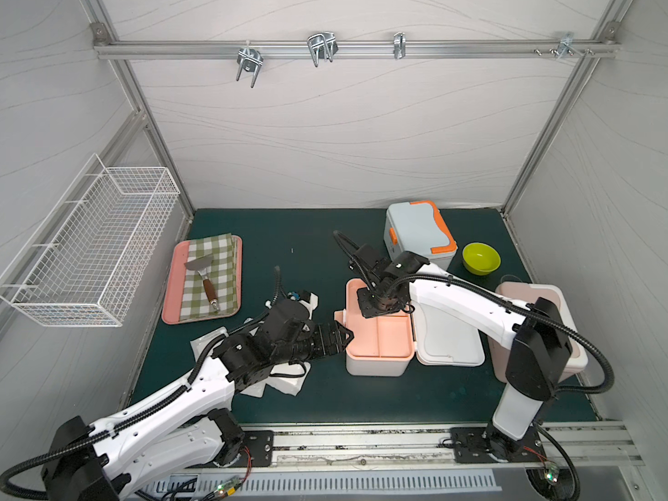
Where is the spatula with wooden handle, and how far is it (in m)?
(205, 261), 1.082 m
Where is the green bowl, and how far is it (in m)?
(479, 258), 1.086 m
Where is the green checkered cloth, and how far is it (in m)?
(222, 272), 1.050 m
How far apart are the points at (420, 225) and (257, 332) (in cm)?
59.6
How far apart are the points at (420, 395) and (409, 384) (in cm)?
3.5
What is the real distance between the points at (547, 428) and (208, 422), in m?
0.766
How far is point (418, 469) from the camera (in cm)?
73.1
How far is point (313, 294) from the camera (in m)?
0.745
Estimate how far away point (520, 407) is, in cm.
57.0
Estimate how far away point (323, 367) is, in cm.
86.4
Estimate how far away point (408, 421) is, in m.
0.796
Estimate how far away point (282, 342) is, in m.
0.580
